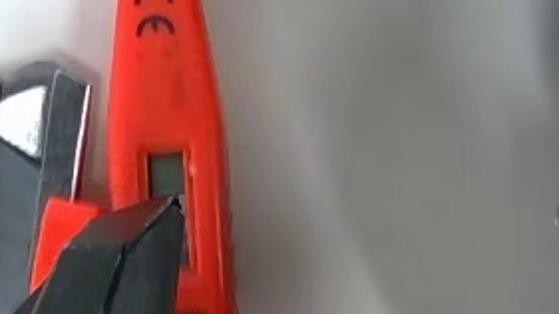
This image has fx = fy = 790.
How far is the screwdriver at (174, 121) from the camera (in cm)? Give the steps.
Physical span: about 1.7 cm
Edge pixels: (107, 126), (221, 118)
Apparent span = sqrt((221 - 107)^2 + (126 - 118)^2) = 114 px
Depth = focal length * physical span / apparent span = 790 * 1.7 / 114 = 11.8 cm
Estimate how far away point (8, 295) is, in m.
0.121
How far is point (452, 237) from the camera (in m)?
0.126
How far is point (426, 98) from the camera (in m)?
0.126
